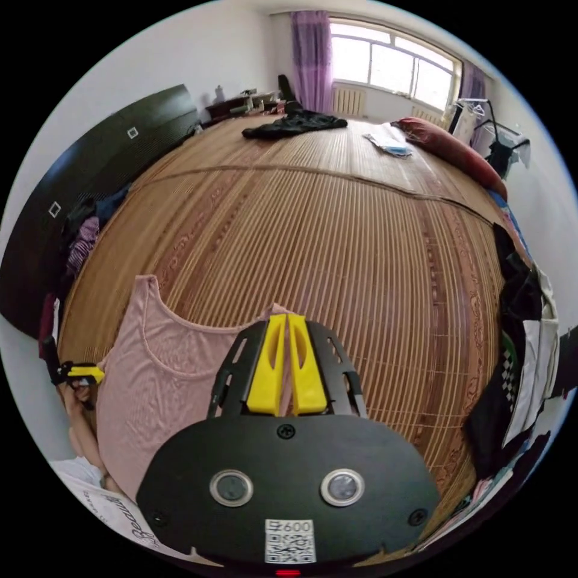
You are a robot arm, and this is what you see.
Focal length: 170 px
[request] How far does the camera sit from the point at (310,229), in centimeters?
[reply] 34.1 centimeters, roughly.
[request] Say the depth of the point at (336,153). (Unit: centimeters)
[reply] Looks like 48.6 centimeters.
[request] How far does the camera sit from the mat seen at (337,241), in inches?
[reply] Approximately 12.9 inches.
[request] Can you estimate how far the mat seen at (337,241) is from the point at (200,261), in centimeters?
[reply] ~29.5 centimeters
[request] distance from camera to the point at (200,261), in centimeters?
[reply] Looks like 33.7 centimeters.
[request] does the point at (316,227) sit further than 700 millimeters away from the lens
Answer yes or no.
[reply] No.
